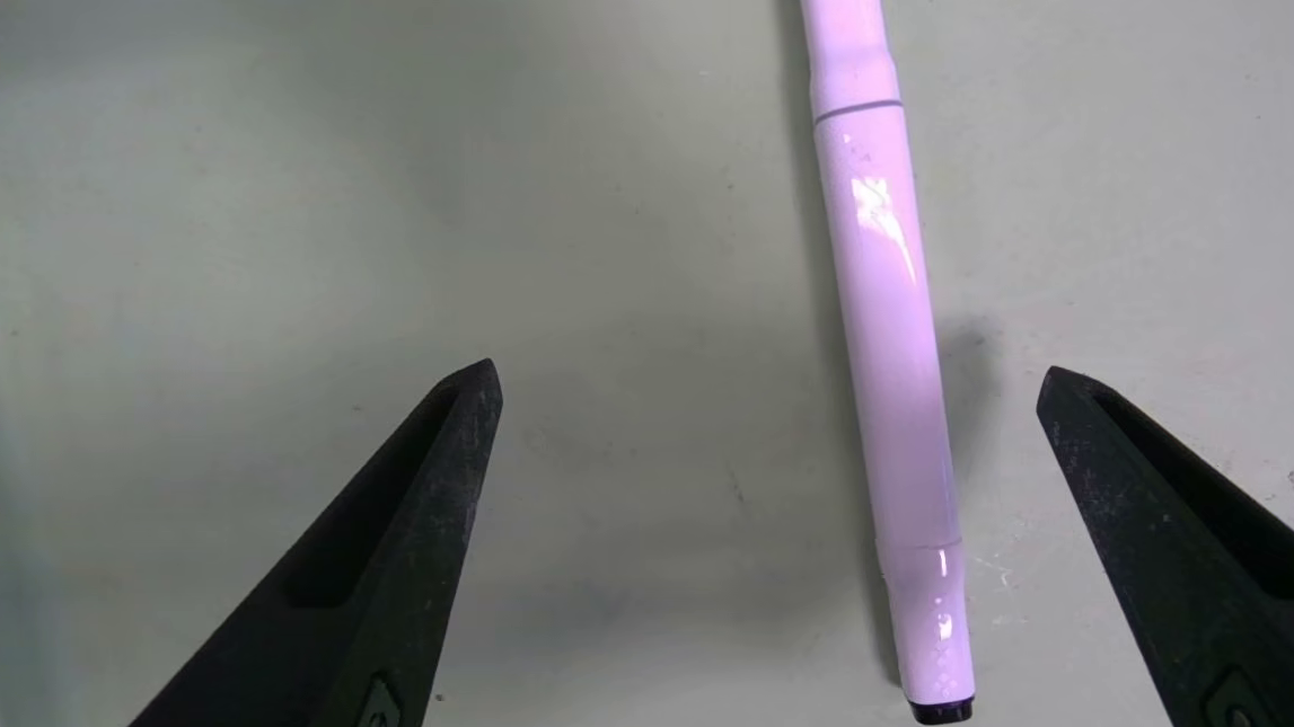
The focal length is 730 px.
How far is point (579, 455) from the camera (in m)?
0.150
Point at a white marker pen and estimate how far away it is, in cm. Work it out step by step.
Pixel: (894, 369)
Edge pixels: (850, 364), (937, 351)
Span in the image = √((937 − 850)² + (364 − 351)²) = 88 px
Physical span ≈ 1.6 cm
Depth = focal length × physical span / span in the image = 730 × 1.6 / 88 = 13.3 cm
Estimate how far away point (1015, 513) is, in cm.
14.9
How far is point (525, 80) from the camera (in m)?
0.143
